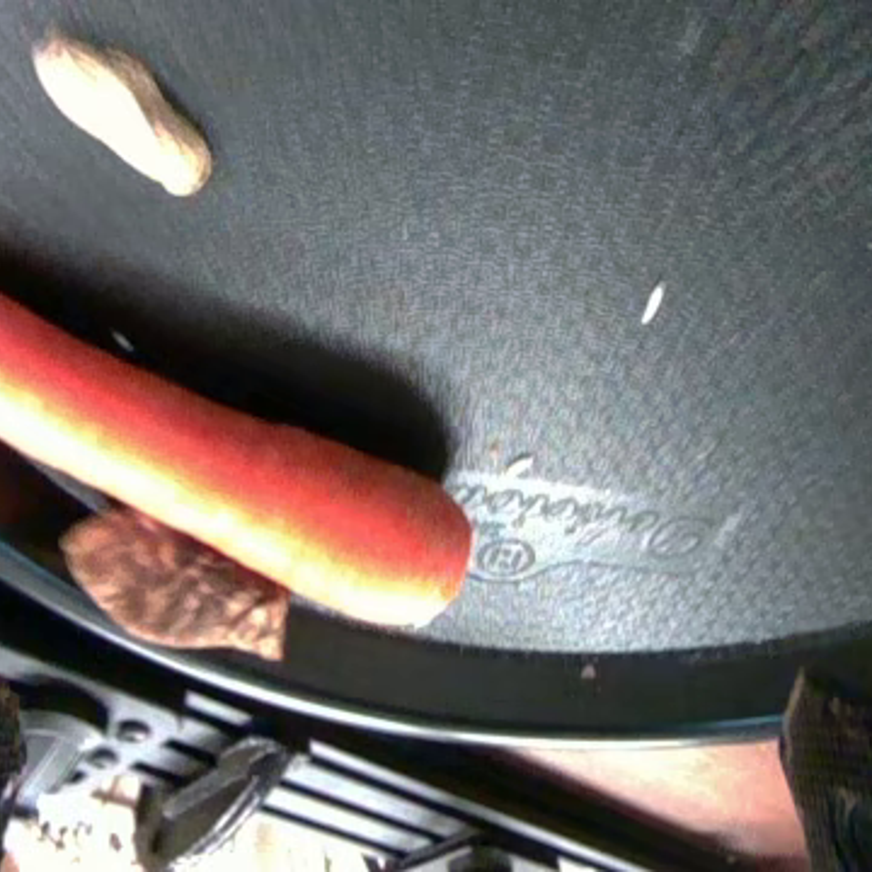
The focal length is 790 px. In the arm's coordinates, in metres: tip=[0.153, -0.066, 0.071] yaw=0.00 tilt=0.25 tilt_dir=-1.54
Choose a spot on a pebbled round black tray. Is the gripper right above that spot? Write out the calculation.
Pebbled round black tray: pixel (795, 291)
Where the gripper would land: (406, 338)
Offset right in the picture ≈ 0.075 m
Offset up in the picture ≈ 0.011 m
Picture right, in the arm's axes = (cos(yaw), sin(yaw)) = (cos(0.00), sin(0.00)) = (1.000, 0.000)
Picture up, in the arm's axes = (-sin(yaw), cos(yaw)) = (0.000, 1.000)
Move = offset right × picture right + offset up × picture up = 0.075 × (1.000, 0.000) + 0.011 × (0.000, 1.000) = (0.075, 0.011) m
New position = tip + move = (0.153, -0.066) + (0.075, 0.011) = (0.228, -0.055) m
Distance to move = √(0.075² + 0.011²) = 0.076 m
Lined up (within 0.02 m)? 0.076 ≥ 0.02, so no
